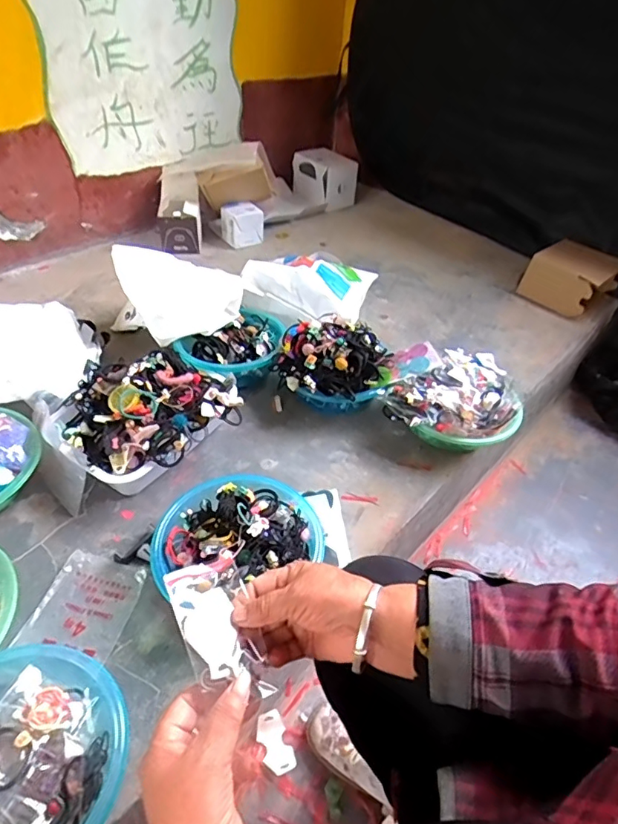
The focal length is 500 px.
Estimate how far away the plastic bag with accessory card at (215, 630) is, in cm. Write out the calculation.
Opposite edges: (216, 561), (262, 698)
Actual span ≈ 11.1 cm
Span in the image = √((262 - 216)² + (698 - 561)²) = 145 px
Distance from the camera = focal length · actual span / span in the image = 500 · 11.1 / 145 = 38.3 cm
